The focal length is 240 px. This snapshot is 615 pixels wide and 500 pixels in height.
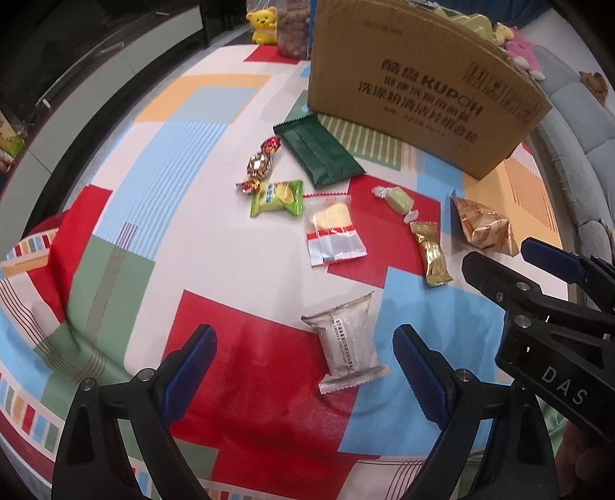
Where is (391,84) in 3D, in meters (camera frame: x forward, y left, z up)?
(0.166, -0.081, 0.167)

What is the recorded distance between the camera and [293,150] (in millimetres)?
208

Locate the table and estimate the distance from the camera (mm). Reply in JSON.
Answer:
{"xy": [215, 246], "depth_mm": 184}

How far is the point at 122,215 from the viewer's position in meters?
0.189

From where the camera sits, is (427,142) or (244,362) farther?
(427,142)

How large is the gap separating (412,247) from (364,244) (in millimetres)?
45

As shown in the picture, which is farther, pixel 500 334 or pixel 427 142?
pixel 427 142

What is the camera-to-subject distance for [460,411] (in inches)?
1.97

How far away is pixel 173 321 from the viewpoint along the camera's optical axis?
16.3 centimetres

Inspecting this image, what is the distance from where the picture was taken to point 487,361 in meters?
0.162

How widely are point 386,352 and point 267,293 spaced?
102 mm

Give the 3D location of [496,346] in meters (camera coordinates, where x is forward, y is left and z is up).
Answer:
(0.166, -0.190, -0.084)

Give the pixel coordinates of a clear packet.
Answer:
(346, 344)

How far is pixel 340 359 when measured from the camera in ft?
0.452

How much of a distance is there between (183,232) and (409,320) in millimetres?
204

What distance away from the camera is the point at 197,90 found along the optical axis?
0.834 feet

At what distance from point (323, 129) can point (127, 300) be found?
25.0cm

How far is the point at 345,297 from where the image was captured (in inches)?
6.95

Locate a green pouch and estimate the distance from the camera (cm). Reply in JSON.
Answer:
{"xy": [319, 154], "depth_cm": 20.6}

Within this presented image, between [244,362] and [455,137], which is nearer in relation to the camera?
[244,362]
